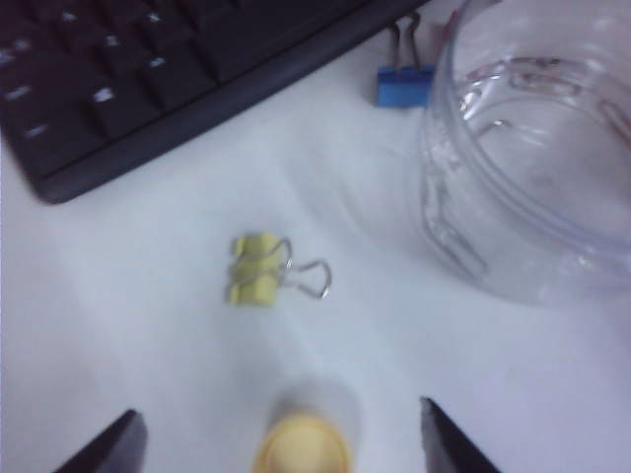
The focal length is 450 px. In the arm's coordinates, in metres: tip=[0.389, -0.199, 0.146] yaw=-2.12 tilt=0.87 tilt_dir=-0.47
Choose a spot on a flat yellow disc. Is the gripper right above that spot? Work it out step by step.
Flat yellow disc: at (303, 449)
Where the gripper would land: (310, 414)
Error right in the picture ~ -0.003 m
Error up in the picture ~ -0.011 m
Picture right, in the arm's axes = (cos(yaw), sin(yaw)) = (cos(-2.12), sin(-2.12)) = (-0.522, -0.853)
Picture up, in the arm's axes = (-sin(yaw), cos(yaw)) = (0.853, -0.522)
Move = error right * picture right + error up * picture up = -0.003 * (-0.522, -0.853) + (-0.011) * (0.853, -0.522) = (-0.008, 0.008) m
Goal = tip + move = (0.389, -0.199) + (-0.008, 0.008) = (0.381, -0.191) m
Length of the move = sqrt((-0.008)**2 + 0.008**2) = 0.011 m
Lined up (within 0.02 m)? 0.011 < 0.02, so yes
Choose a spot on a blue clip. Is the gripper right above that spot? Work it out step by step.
Blue clip: at (402, 85)
Where the gripper would land: (310, 414)
Error right in the picture ~ 0.035 m
Error up in the picture ~ 0.128 m
Picture right, in the arm's axes = (cos(yaw), sin(yaw)) = (cos(-2.12), sin(-2.12)) = (-0.522, -0.853)
Picture up, in the arm's axes = (-sin(yaw), cos(yaw)) = (0.853, -0.522)
Move = error right * picture right + error up * picture up = 0.035 * (-0.522, -0.853) + 0.128 * (0.853, -0.522) = (0.091, -0.097) m
Goal = tip + move = (0.389, -0.199) + (0.091, -0.097) = (0.480, -0.296) m
Length of the move = sqrt(0.091**2 + (-0.097)**2) = 0.133 m
Lined up (within 0.02 m)? 0.133 >= 0.02, so no
